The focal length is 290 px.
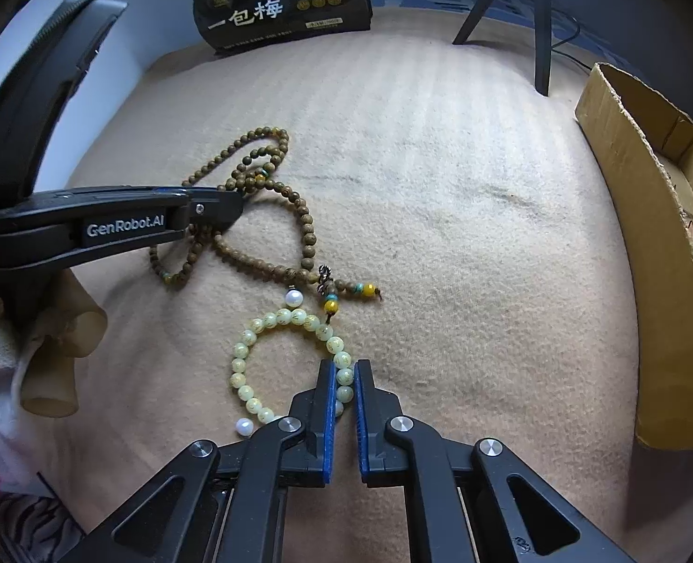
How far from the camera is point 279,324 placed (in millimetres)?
139

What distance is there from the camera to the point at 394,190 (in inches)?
6.13

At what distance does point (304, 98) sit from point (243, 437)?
0.817 ft

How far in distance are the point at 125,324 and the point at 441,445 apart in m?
0.21

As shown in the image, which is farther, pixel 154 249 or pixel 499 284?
pixel 154 249

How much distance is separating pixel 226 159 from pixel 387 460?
8.65 inches

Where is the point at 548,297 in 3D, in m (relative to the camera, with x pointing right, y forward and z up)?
(0.101, 0.119, -0.007)

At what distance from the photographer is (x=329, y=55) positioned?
0.24 meters

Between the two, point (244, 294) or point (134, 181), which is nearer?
point (244, 294)

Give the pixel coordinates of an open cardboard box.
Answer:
[650,244]

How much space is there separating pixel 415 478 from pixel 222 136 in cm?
26.3

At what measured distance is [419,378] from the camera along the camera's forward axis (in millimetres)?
118

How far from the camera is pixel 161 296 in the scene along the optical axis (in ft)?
0.53

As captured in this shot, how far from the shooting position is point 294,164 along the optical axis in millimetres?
178

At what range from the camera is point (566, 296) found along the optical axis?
117 millimetres

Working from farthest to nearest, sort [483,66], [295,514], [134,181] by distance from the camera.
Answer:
1. [134,181]
2. [483,66]
3. [295,514]

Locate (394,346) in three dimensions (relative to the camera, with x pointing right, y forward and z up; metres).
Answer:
(0.022, 0.126, -0.029)

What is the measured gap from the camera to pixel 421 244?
0.14 m

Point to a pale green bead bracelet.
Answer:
[280, 318]
